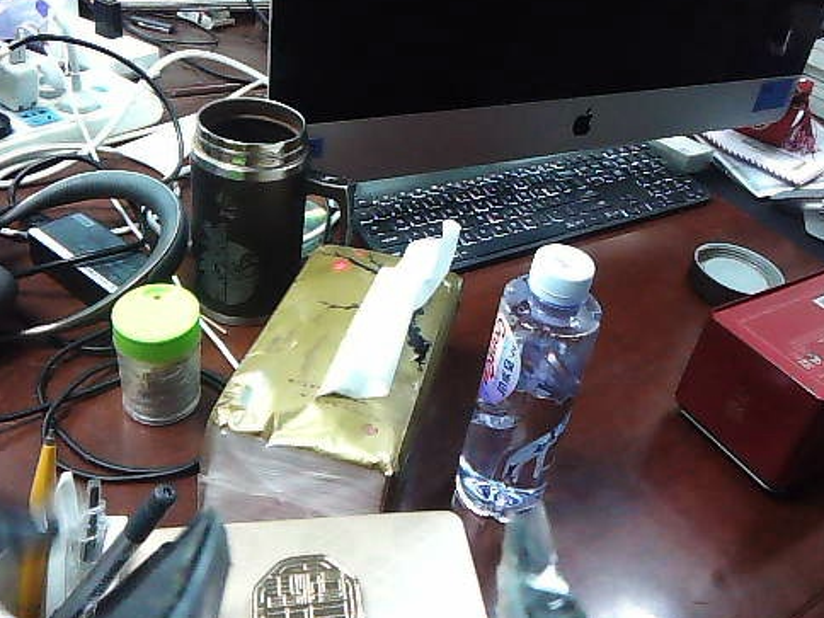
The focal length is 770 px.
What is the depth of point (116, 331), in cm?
46.2
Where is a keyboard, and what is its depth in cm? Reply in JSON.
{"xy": [518, 206], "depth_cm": 79.3}
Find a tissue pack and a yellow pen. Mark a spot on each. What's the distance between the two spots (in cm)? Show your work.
Tissue pack: pixel (291, 450), depth: about 39.9 cm
Yellow pen: pixel (34, 557), depth: about 31.1 cm
Gap across the image: about 8.9 cm
Depth gap = 39.9 - 31.1 = 8.8 cm
Distance = sqrt(gap across the image^2 + depth gap^2) = sqrt(8.9^2 + 8.8^2) = 12.5 cm
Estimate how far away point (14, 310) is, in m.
0.564
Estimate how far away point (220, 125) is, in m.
0.555
